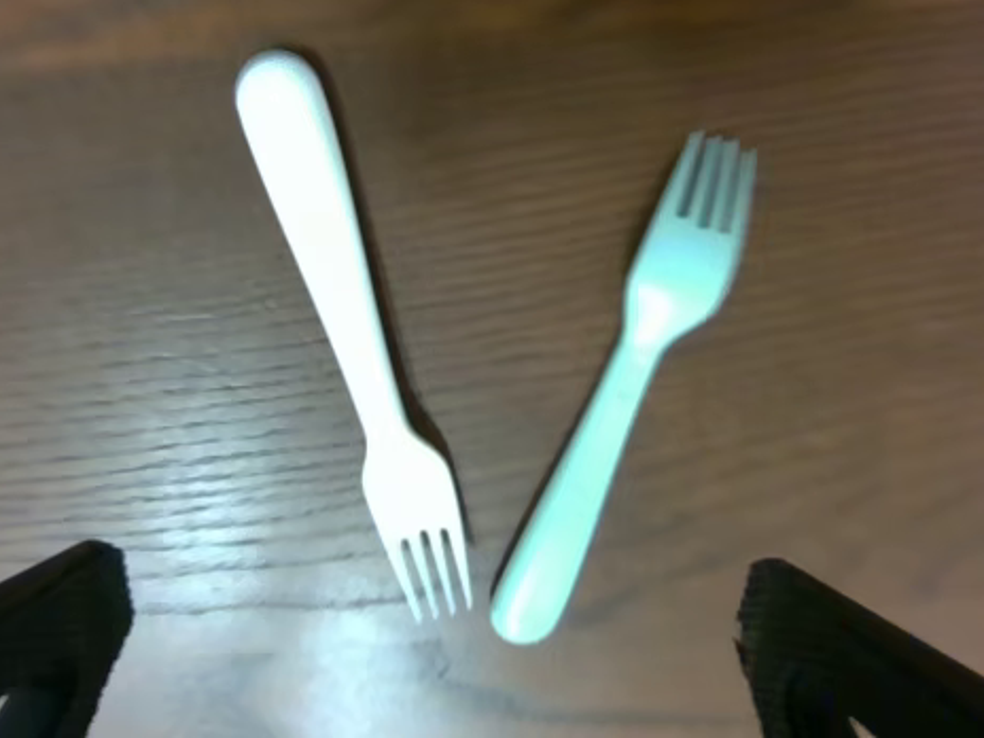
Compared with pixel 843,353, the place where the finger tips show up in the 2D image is lower.
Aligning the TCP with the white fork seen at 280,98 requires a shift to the left.
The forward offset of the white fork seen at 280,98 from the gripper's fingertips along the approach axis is 0.112 m.
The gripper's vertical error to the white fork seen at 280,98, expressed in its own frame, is 0.058 m up.
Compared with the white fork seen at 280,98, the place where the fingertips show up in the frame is lower.
